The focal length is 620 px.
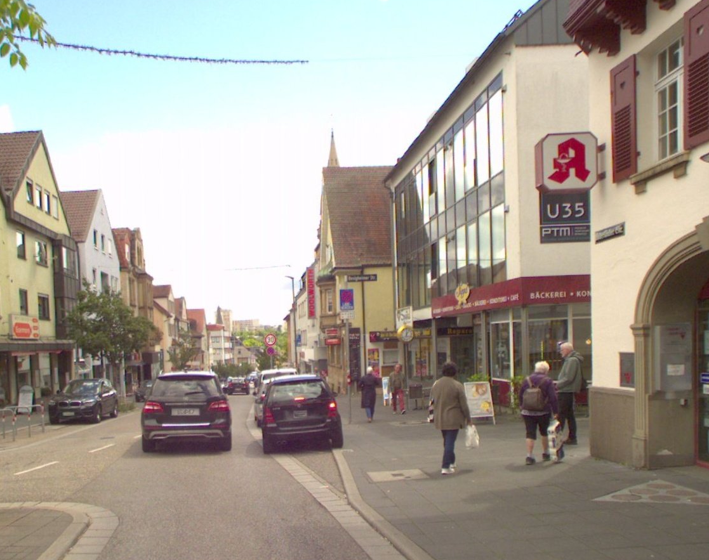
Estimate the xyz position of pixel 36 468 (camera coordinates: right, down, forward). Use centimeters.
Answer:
(-570, 329, 989)

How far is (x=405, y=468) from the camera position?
30.5ft

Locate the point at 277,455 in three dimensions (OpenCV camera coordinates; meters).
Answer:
(-1.55, 3.41, 11.66)

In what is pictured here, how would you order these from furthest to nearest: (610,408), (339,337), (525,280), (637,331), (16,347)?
(339,337), (16,347), (525,280), (610,408), (637,331)

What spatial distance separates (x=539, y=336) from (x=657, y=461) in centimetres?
1154

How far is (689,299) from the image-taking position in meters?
8.68

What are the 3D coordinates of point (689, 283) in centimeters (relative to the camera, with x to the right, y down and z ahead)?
(405, 12, 858)

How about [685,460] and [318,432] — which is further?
[318,432]

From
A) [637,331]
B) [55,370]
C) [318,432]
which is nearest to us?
[637,331]

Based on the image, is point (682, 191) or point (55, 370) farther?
point (55, 370)

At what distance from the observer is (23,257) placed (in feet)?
90.3

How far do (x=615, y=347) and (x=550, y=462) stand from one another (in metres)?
1.84

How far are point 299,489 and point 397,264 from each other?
2605cm

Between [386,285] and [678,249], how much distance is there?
2862cm

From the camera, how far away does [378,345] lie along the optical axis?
1425 inches

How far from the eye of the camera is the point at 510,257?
1976cm

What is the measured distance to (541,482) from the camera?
7784 millimetres

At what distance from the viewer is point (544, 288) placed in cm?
1700

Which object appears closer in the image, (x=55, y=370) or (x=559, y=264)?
(x=559, y=264)

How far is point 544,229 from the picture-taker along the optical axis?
19180 millimetres

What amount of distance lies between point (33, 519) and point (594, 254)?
8524 mm

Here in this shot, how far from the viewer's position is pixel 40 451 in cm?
1283

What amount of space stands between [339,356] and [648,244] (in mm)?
31723
